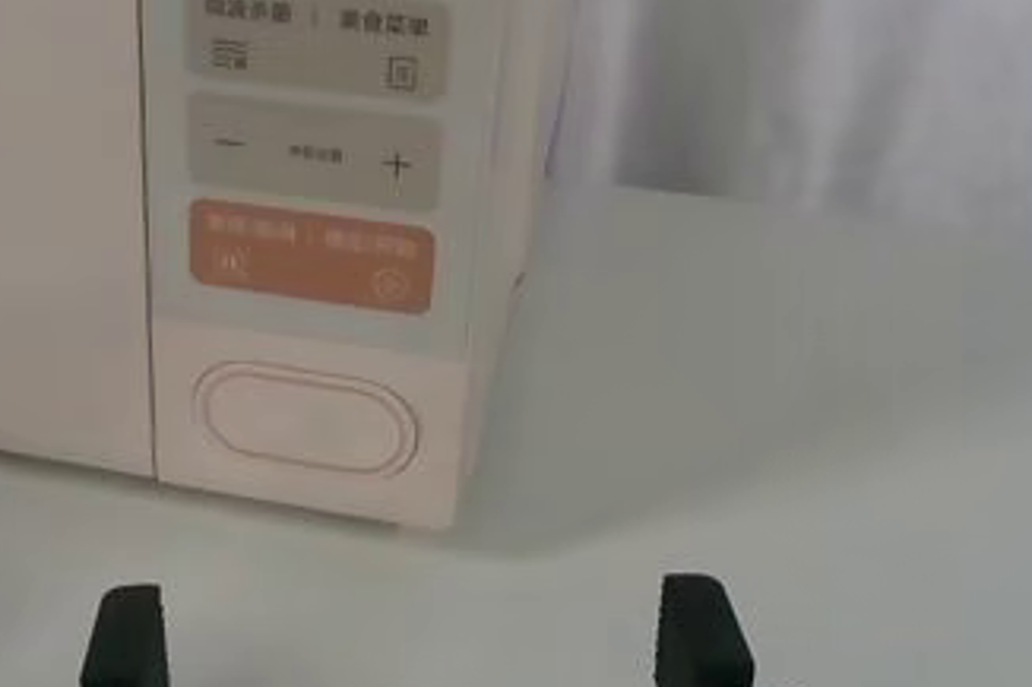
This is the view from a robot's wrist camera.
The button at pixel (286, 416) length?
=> Approx. 5.7 centimetres
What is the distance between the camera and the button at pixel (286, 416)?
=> Approx. 31.5 centimetres
